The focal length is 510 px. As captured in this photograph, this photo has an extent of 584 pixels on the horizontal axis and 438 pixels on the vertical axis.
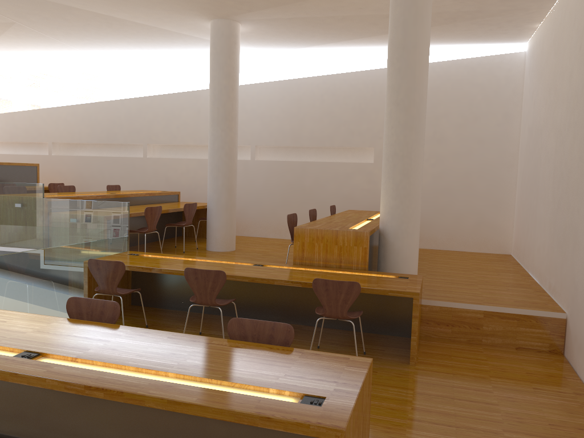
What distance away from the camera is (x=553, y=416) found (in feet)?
10.8

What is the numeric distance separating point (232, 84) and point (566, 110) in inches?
167

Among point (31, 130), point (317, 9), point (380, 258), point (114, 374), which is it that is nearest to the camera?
point (114, 374)

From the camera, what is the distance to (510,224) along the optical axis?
793 cm

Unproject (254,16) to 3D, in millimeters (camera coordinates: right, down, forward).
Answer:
(-513, -2732, 6835)

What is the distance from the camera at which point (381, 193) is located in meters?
5.39

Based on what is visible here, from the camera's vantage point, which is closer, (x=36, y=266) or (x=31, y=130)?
(x=36, y=266)

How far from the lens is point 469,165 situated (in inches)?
316

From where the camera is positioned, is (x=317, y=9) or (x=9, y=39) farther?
(x=9, y=39)

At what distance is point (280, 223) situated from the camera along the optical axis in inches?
354

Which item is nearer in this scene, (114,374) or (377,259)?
(114,374)

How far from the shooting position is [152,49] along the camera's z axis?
8.97 metres

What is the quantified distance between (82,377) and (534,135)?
20.4 ft

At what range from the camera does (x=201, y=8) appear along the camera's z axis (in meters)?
6.66

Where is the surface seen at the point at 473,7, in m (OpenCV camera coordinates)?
(2.14, -2.51, 5.98)

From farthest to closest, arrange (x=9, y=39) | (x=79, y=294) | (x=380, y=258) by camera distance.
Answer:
(x=9, y=39) > (x=380, y=258) > (x=79, y=294)

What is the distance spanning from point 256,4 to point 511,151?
4.44 metres

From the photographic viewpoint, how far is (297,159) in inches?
356

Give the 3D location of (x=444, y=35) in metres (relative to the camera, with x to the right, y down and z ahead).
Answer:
(2.20, -2.64, 7.29)

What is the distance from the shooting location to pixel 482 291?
5.21 metres

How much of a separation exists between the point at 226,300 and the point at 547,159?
12.8ft

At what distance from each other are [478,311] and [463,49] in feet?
16.5

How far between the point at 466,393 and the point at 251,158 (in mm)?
6264
